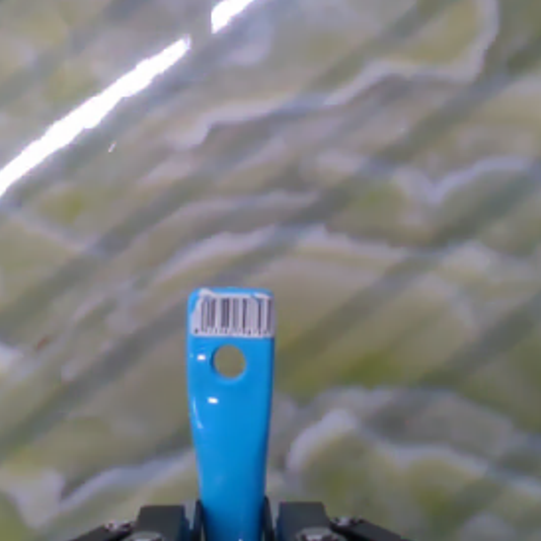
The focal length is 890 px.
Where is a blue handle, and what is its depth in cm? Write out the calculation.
Location: (228, 310)
Opposite edges: (190, 417), (269, 417)
Size in pixels = 269 − 190 = 79 px
Physical size ≈ 1.4 cm
Distance = focal length × physical size / size in pixels = 890 × 1.4 / 79 = 15.8 cm
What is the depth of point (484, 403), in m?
0.328
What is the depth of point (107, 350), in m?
0.347
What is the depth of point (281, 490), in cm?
33.0
